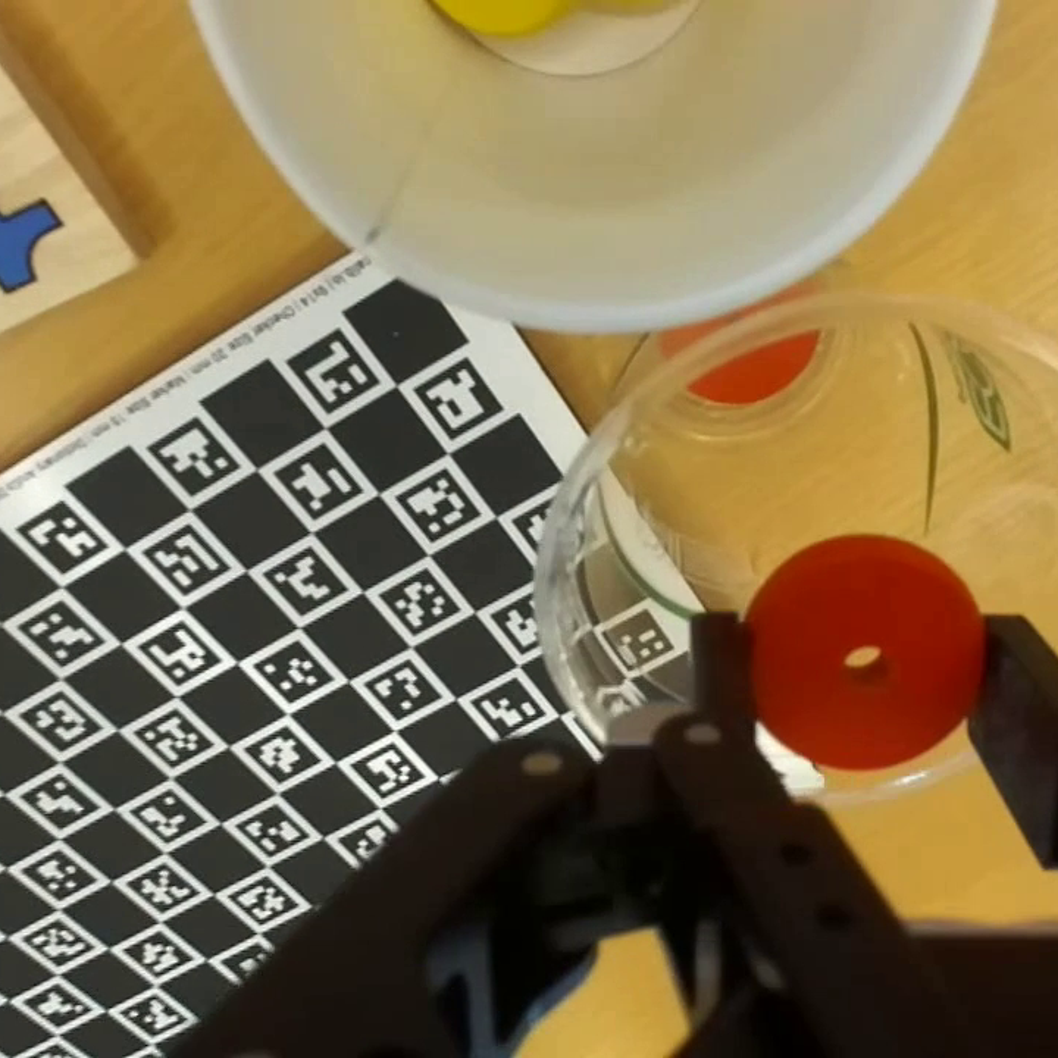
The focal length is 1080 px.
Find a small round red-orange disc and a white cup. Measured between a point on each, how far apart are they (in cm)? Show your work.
Small round red-orange disc: pixel (861, 612), depth ≈ 15.8 cm
White cup: pixel (620, 200), depth ≈ 16.2 cm
Gap across the image ≈ 7.1 cm
Depth gap = 16.2 - 15.8 = 0.4 cm
Straight-line distance = √(gap across the image² + depth gap²) = √(7.1² + 0.4²) = 7.1 cm
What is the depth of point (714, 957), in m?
0.104
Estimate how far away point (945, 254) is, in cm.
25.2
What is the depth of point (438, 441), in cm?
25.3
